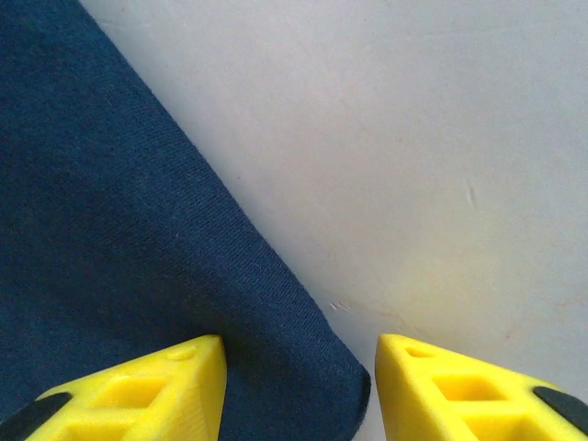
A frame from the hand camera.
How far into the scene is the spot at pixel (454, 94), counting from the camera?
6.9 cm
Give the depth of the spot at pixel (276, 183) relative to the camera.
8.8 cm
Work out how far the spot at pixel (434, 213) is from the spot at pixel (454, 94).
2.5 cm
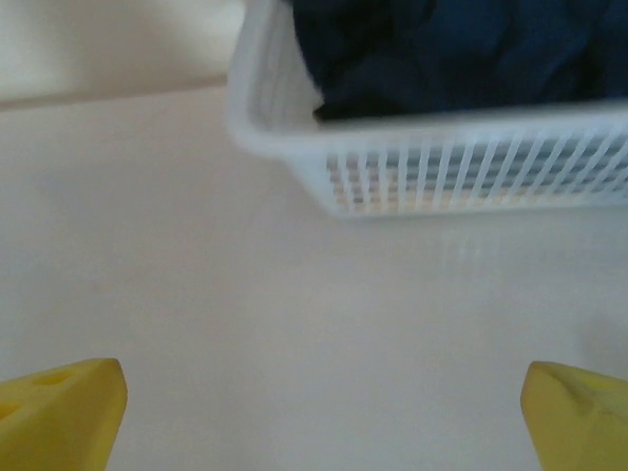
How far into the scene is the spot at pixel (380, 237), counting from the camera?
27.9 cm
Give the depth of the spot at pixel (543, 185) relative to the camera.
22.2 cm
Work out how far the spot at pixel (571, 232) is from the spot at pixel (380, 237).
11.8 cm
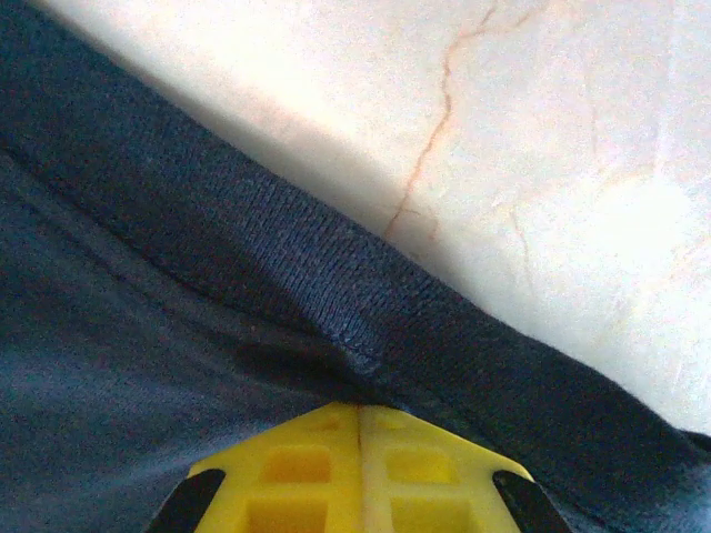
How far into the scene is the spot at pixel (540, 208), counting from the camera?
6.7 cm
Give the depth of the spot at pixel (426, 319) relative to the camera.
7.2 cm
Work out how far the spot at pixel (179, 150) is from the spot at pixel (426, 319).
4.8 cm
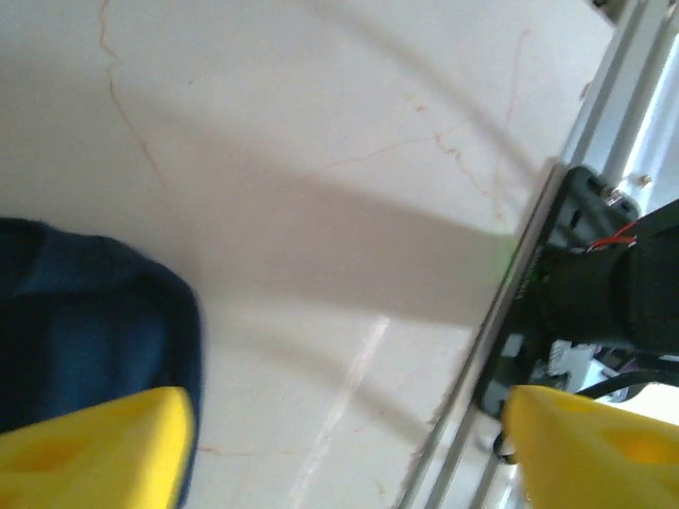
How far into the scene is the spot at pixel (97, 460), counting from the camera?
6.2 cm
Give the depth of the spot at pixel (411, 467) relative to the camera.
26.0 cm
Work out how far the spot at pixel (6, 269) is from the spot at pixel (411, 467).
24.9 cm
